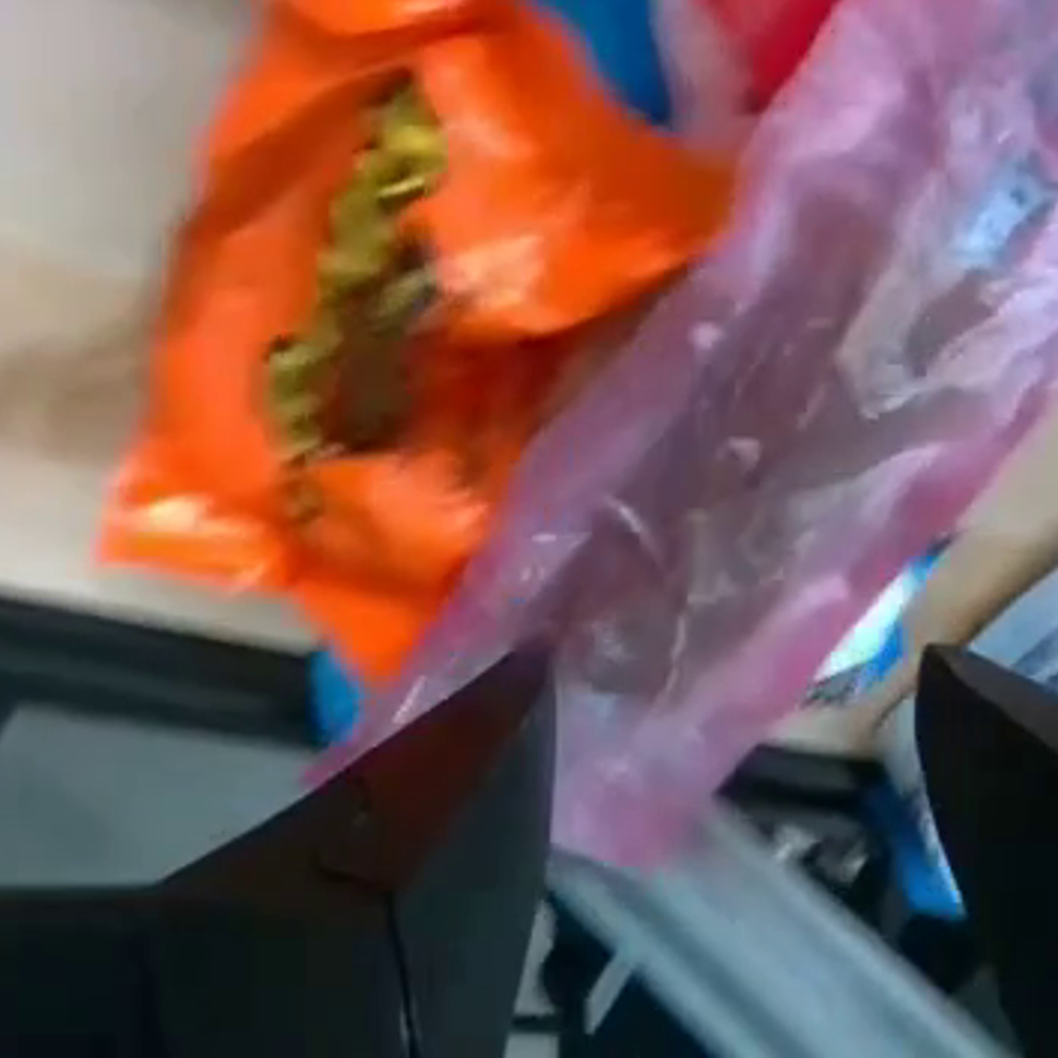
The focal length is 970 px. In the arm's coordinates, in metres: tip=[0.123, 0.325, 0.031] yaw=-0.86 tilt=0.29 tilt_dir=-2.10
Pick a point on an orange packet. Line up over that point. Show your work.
Orange packet: pixel (372, 342)
Where the gripper would land: (707, 495)
Error right in the picture ≈ -0.039 m
Error up in the picture ≈ 0.036 m
Picture right, in the arm's axes = (cos(yaw), sin(yaw)) = (cos(-0.86), sin(-0.86)) = (0.652, -0.758)
Picture up, in the arm's axes = (-sin(yaw), cos(yaw)) = (0.758, 0.652)
Move = error right * picture right + error up * picture up = -0.039 * (0.652, -0.758) + 0.036 * (0.758, 0.652) = (0.002, 0.053) m
Goal = tip + move = (0.123, 0.325) + (0.002, 0.053) = (0.125, 0.378) m
Distance to move = sqrt(0.002^2 + 0.053^2) = 0.053 m
Lined up before the move (within 0.02 m)? 0.053 >= 0.02, so no
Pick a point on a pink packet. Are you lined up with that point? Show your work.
Pink packet: pixel (880, 491)
Where the gripper would land: (707, 495)
Error right in the picture ≈ 0.013 m
Error up in the picture ≈ 0.022 m
Picture right, in the arm's axes = (cos(yaw), sin(yaw)) = (cos(-0.86), sin(-0.86)) = (0.652, -0.758)
Picture up, in the arm's axes = (-sin(yaw), cos(yaw)) = (0.758, 0.652)
Move = error right * picture right + error up * picture up = 0.013 * (0.652, -0.758) + 0.022 * (0.758, 0.652) = (0.025, 0.004) m
Goal = tip + move = (0.123, 0.325) + (0.025, 0.004) = (0.148, 0.329) m
Distance to move = sqrt(0.025^2 + 0.004^2) = 0.025 m
Lined up (within 0.02 m)? 0.025 >= 0.02, so no
